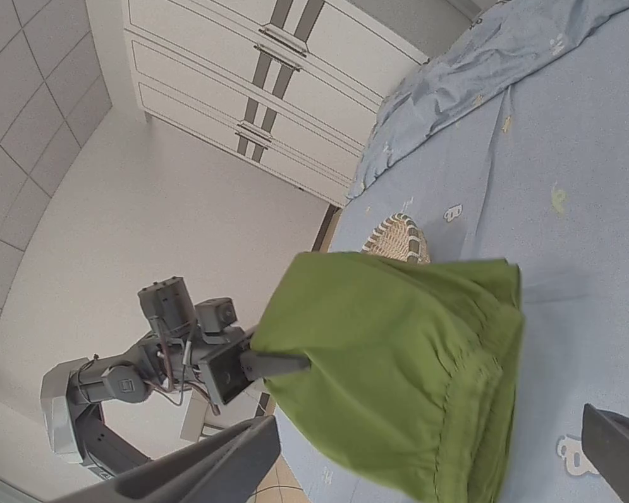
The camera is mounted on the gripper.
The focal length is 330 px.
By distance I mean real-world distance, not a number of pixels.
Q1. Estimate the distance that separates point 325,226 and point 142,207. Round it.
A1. About 1.9 metres

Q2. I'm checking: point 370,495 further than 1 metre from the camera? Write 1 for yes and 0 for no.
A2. 0

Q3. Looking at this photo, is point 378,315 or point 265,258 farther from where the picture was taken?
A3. Point 265,258

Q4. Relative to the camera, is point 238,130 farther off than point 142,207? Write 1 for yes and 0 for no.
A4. 0

